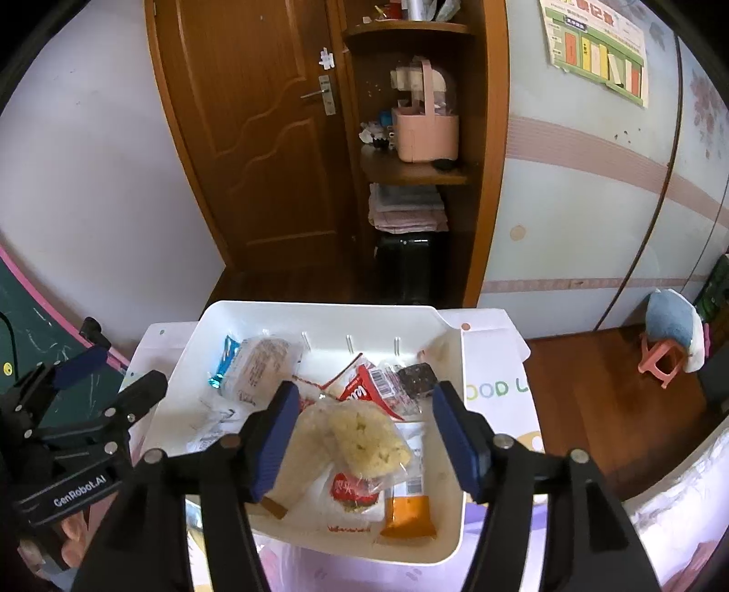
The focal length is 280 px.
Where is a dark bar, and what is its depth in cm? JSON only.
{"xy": [417, 380], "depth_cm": 30.6}
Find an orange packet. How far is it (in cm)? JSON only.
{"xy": [407, 509], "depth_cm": 21.7}
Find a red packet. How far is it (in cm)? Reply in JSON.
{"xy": [364, 389], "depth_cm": 30.7}
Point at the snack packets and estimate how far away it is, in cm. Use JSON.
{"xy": [369, 437], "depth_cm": 23.7}
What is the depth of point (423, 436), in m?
0.282
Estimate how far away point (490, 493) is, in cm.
5.5
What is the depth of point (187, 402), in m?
0.281
